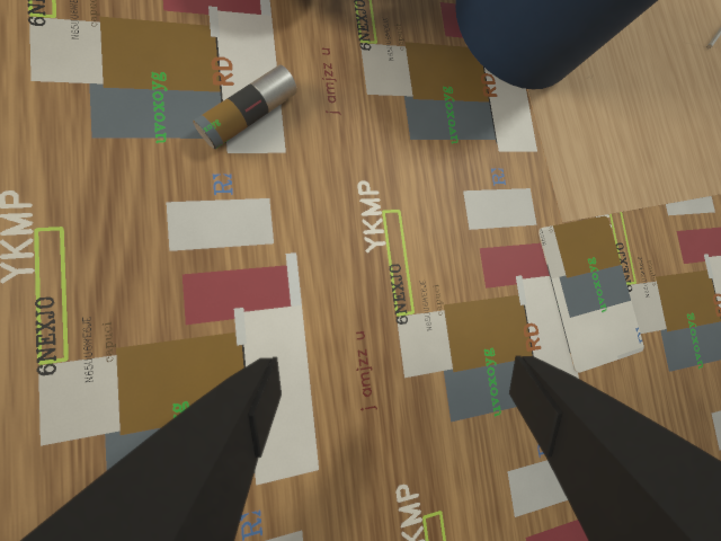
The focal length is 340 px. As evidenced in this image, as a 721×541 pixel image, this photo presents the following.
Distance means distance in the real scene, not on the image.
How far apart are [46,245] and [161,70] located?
0.307ft

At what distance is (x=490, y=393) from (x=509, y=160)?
0.135 metres

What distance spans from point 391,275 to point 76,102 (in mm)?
163

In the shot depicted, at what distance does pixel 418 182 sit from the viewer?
18.5cm

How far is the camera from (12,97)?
14.4 centimetres

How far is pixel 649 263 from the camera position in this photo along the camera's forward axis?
0.715 feet

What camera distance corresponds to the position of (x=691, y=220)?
232mm

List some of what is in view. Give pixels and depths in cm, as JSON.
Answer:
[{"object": "card", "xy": [590, 292], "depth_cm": 20.3}, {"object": "hex key", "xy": [714, 38], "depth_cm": 25.8}, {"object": "battery", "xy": [246, 106], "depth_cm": 15.3}]

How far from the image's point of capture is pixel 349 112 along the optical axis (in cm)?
18.1

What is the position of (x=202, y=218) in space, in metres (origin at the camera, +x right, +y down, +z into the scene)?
(-0.073, -0.024, 0.156)

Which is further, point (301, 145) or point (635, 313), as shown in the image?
point (635, 313)

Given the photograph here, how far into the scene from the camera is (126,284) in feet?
0.476

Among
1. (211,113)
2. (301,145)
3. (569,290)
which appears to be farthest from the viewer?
(569,290)

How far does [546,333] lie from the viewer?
19.3 cm

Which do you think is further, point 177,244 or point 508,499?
point 508,499

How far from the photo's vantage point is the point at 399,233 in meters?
0.178

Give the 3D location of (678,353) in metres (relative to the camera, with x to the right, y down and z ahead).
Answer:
(0.202, 0.053, 0.214)

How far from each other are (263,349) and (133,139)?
0.112m
